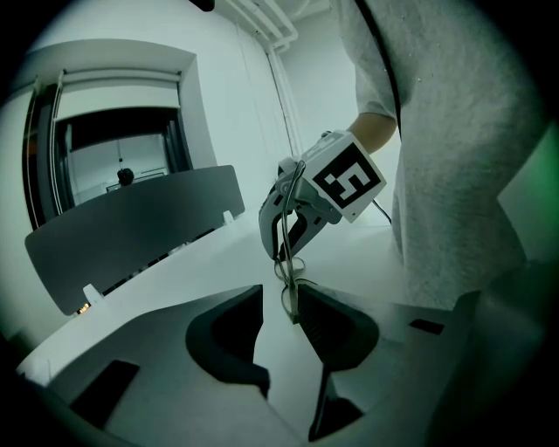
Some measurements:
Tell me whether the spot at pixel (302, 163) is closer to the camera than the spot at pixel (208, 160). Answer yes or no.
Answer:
Yes
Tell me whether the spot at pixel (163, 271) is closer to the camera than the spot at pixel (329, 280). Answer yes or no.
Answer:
No
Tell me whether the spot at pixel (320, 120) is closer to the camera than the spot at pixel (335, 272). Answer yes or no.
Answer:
No
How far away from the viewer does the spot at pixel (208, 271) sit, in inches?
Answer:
10.3
